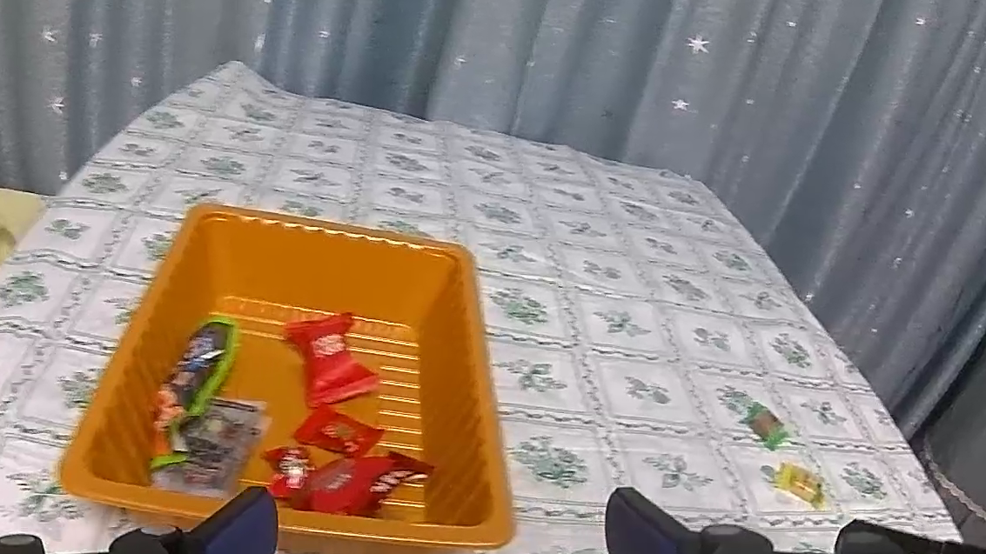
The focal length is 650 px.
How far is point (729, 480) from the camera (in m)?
0.452
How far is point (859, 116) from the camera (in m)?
0.943
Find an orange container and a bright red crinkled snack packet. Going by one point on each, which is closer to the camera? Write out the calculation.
Orange container: pixel (268, 270), depth ≈ 48.1 cm
Bright red crinkled snack packet: pixel (336, 376), depth ≈ 42.1 cm
Comparison: 42.1 < 48.1
Answer: bright red crinkled snack packet
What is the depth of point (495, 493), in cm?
31.5
